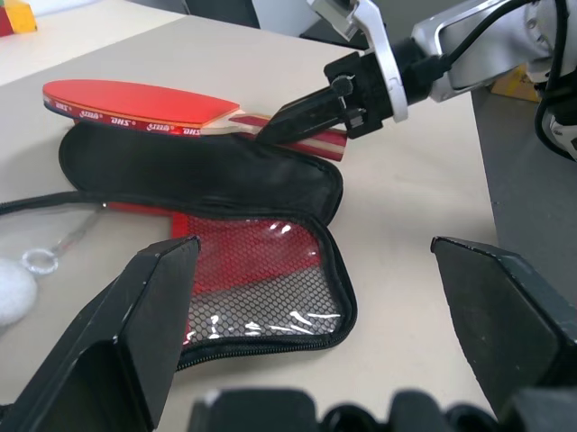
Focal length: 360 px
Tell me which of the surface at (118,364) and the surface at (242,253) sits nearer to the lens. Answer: the surface at (118,364)
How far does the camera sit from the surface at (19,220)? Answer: 28.3 cm
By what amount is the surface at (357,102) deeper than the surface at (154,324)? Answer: 19.2 cm
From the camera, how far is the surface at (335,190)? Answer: 34.1 cm
